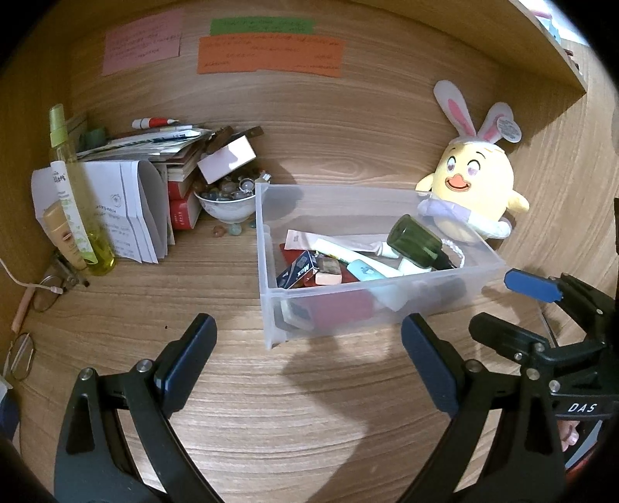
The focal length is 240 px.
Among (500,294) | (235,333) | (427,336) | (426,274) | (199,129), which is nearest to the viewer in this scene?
(427,336)

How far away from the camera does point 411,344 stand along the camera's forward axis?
9.9 centimetres

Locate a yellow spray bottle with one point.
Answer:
(77, 194)

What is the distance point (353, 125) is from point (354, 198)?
139mm

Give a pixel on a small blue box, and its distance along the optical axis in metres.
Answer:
(296, 273), 0.224 metres

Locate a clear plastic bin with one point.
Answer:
(264, 248)

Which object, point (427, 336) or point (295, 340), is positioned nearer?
point (427, 336)

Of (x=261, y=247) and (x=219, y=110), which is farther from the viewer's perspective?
(x=219, y=110)

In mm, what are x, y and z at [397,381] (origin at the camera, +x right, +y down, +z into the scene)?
(78, 116, 176)

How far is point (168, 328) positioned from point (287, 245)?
0.166m

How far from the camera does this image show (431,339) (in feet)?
0.278

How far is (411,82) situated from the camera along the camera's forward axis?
291 mm

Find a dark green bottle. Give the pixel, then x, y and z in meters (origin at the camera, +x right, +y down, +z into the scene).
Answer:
(416, 242), at (0.114, -0.008, 0.234)

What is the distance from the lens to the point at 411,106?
320 mm

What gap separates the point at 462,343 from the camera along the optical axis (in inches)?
8.13

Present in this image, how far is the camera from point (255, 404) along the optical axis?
15.3 cm

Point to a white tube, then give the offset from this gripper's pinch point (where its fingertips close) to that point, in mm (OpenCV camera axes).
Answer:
(341, 248), offset (37, -37, 144)

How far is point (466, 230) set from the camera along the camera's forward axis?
25.8 centimetres

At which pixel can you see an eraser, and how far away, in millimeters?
(329, 277), 216 millimeters

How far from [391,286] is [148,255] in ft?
0.866

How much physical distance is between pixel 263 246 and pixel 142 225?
152 millimetres

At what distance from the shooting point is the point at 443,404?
2.45 inches

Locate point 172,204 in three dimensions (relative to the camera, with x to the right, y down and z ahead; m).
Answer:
(-0.173, -0.059, 0.263)
